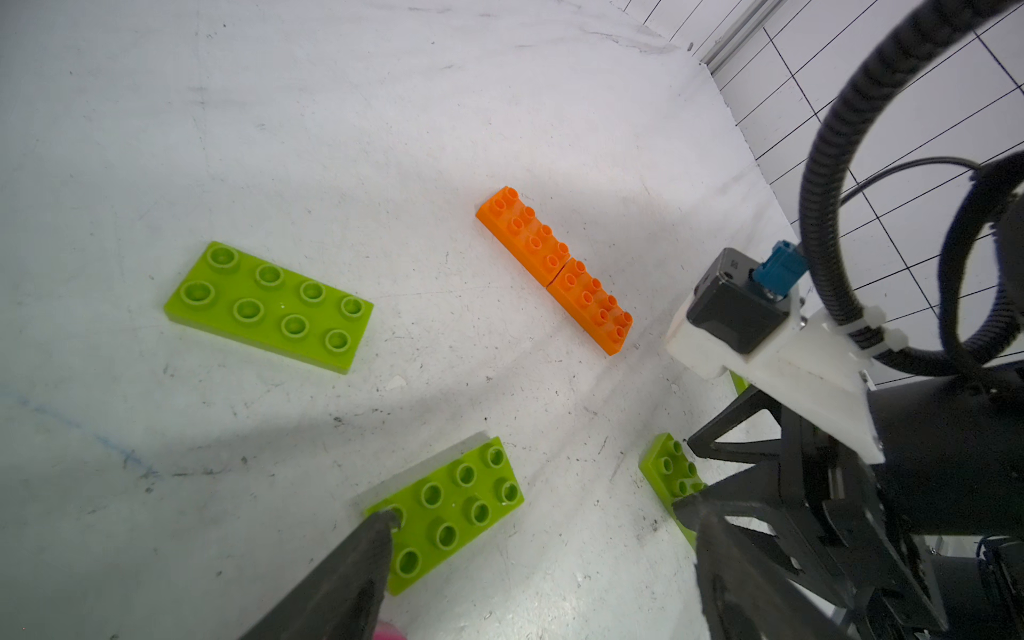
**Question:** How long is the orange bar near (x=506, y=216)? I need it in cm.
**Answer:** 6.1 cm or so.

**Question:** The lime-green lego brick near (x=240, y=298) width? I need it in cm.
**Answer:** About 3.0 cm across.

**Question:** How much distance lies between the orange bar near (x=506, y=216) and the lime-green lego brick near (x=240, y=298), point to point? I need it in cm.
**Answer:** Straight line: 14.7 cm.

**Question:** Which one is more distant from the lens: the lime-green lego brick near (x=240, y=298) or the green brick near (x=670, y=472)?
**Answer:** My answer is the green brick.

